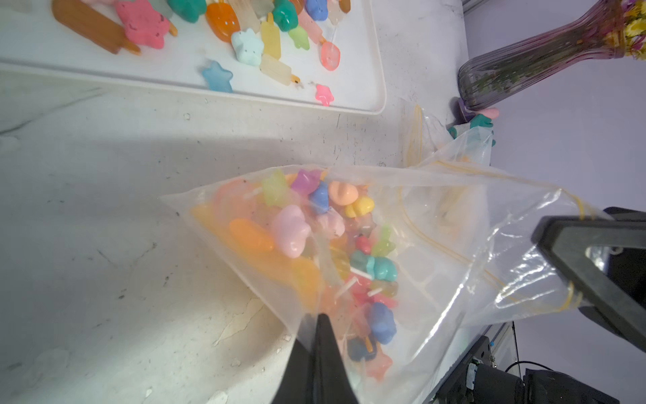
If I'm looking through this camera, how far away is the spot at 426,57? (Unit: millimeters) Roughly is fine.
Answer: Roughly 401 millimeters
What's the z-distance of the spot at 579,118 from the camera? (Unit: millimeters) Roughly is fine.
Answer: Roughly 478 millimeters
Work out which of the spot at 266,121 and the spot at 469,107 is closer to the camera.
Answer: The spot at 266,121
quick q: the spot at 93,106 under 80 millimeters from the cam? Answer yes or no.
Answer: No
